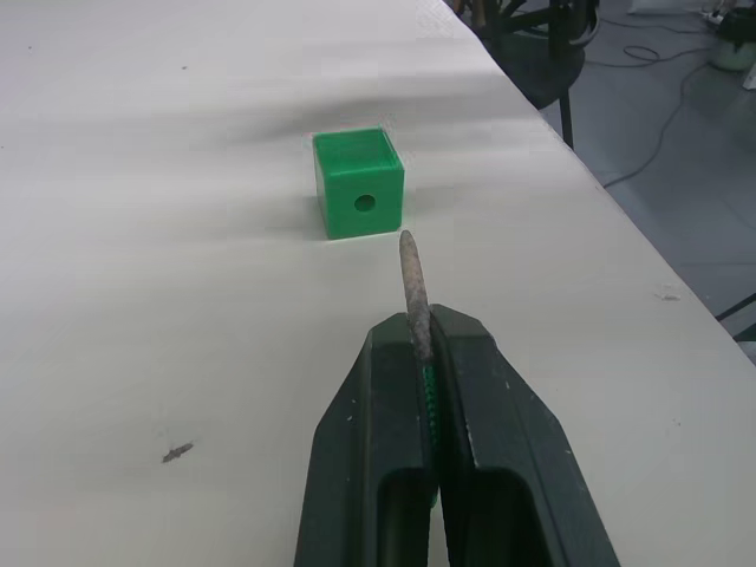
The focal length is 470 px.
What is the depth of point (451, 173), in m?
0.21
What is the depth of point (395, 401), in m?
0.07
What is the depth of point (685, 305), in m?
0.15
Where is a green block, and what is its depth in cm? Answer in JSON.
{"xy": [358, 165], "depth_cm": 15.8}
